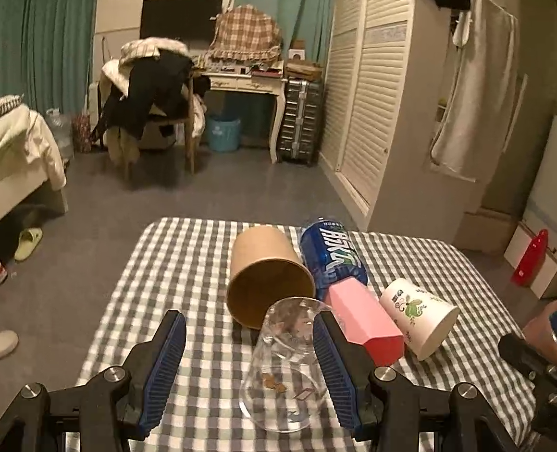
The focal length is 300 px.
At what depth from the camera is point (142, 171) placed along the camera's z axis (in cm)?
196.0

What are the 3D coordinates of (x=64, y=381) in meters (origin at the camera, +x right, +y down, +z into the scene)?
(-0.601, 0.441, 0.591)

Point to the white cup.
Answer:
(420,315)

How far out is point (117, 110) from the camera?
1448 mm

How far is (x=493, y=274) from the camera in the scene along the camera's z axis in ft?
4.762

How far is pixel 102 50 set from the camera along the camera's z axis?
7.072ft

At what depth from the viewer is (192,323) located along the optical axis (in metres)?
0.284

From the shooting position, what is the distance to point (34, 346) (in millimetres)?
648

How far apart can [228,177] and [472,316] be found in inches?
73.61

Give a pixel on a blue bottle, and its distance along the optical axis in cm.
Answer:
(331, 255), 32.4 cm

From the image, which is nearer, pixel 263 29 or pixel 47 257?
pixel 47 257

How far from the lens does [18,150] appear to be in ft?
2.812

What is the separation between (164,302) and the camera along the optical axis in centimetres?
30.0

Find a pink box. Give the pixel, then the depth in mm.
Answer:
(365, 322), 247 mm

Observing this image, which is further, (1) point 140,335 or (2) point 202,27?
(2) point 202,27

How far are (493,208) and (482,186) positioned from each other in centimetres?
27.2

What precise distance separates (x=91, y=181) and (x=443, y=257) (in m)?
2.040

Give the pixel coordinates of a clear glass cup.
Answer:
(288, 370)

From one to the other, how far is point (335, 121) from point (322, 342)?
229.6 cm

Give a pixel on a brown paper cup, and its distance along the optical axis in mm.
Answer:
(266, 279), 348 mm

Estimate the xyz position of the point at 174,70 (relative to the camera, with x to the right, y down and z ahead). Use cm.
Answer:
(-52.5, -82.6, 133.3)

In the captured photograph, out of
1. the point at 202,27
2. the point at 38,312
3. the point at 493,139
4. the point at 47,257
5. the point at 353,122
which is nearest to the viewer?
the point at 38,312
